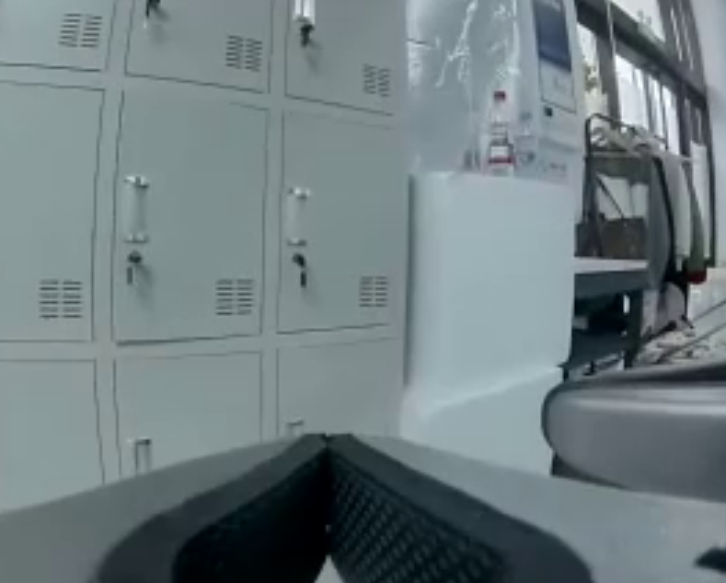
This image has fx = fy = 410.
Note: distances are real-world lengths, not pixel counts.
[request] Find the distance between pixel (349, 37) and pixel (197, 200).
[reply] My estimate is 47.2 cm.
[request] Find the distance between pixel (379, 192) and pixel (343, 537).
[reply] My estimate is 79.6 cm.
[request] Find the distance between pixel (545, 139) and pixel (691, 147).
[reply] My estimate is 329.4 cm.
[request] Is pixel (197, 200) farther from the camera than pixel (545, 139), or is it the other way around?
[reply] The farther one is pixel (545, 139).
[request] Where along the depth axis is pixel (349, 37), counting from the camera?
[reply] Roughly 77.2 cm from the viewpoint.
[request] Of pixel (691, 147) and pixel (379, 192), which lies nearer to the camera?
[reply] Pretty sure it's pixel (379, 192).
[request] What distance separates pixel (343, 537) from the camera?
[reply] Its depth is about 10.1 cm.
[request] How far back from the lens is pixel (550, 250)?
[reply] The depth is 107.5 cm.
